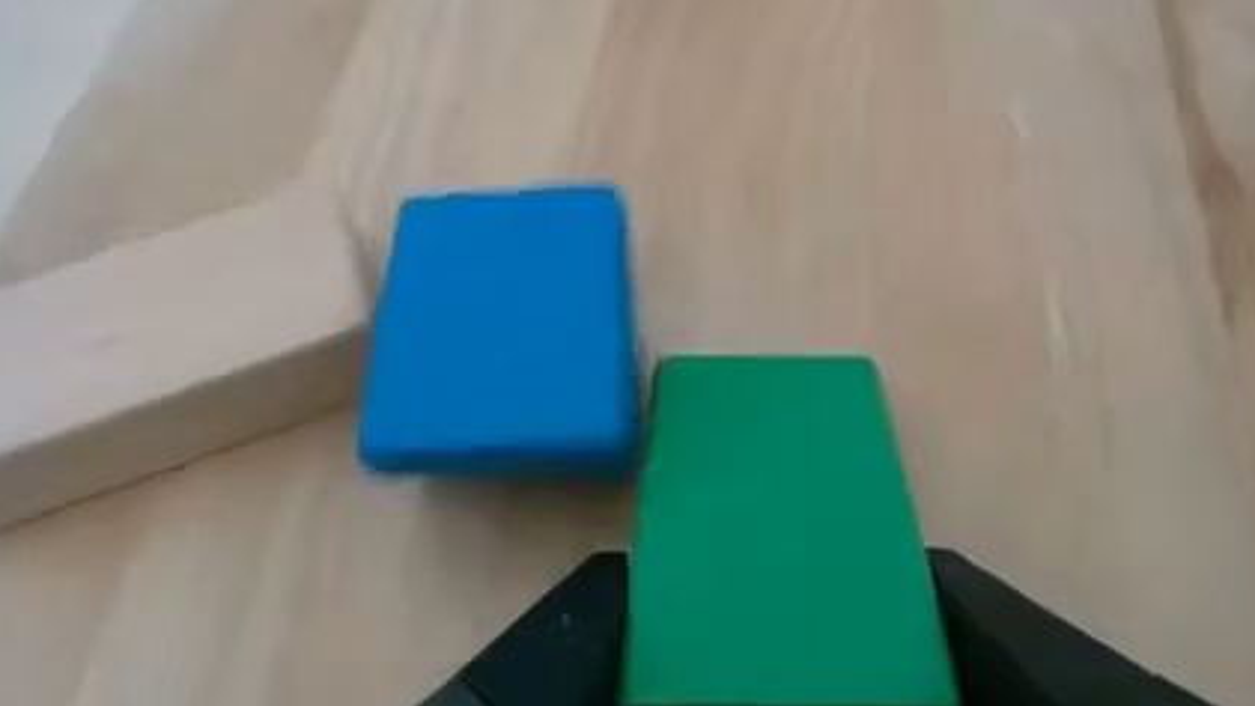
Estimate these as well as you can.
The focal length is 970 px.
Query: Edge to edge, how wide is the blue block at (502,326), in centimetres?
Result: In reality, the blue block at (502,326) is 3.1 cm wide.
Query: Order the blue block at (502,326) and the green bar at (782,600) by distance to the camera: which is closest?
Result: Of the blue block at (502,326) and the green bar at (782,600), the shallower in depth is the green bar.
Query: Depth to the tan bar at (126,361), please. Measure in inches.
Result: The tan bar at (126,361) appears at a camera distance of 4.8 in.
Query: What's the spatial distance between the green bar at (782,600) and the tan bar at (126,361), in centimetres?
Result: Going straight from the green bar at (782,600) to the tan bar at (126,361) covers 9.0 cm.
